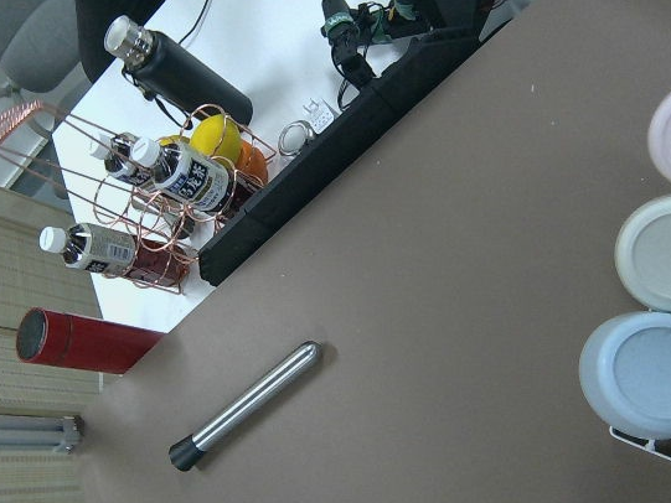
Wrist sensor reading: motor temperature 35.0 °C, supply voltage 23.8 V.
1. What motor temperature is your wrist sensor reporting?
My wrist sensor reports a motor temperature of 35.0 °C.
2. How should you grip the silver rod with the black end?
Firmly around its middle, since it's smooth and could roll.
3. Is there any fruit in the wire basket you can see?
Yes, there is.
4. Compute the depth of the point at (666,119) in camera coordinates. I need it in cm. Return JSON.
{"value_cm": 33.0}
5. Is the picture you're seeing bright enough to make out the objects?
Yes, it's well lit.
